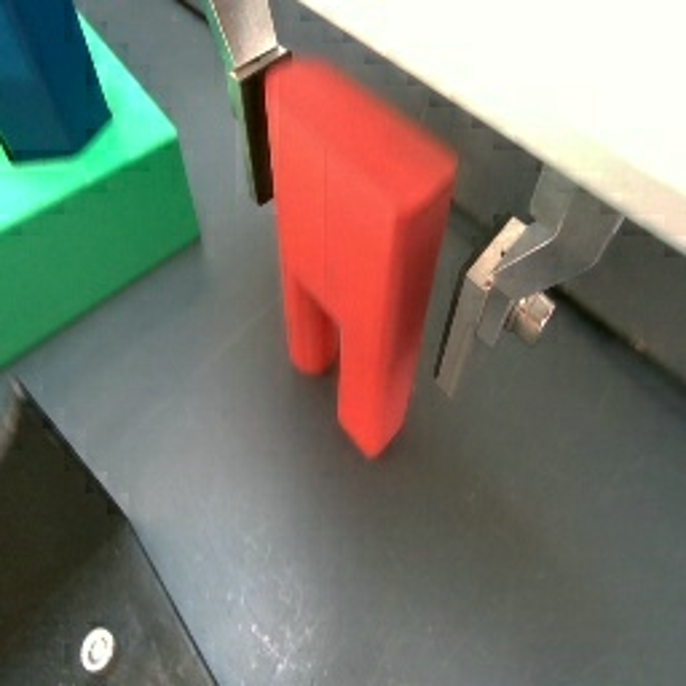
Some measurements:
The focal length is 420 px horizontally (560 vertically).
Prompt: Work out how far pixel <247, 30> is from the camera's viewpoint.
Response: Approximately 13.2 centimetres.

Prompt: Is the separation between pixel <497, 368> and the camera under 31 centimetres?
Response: Yes.

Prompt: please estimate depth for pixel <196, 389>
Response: Approximately 19.3 centimetres.

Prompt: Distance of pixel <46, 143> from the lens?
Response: Approximately 18.4 centimetres.

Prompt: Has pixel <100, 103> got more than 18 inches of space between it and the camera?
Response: No.

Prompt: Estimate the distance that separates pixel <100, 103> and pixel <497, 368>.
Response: Approximately 21.3 centimetres.

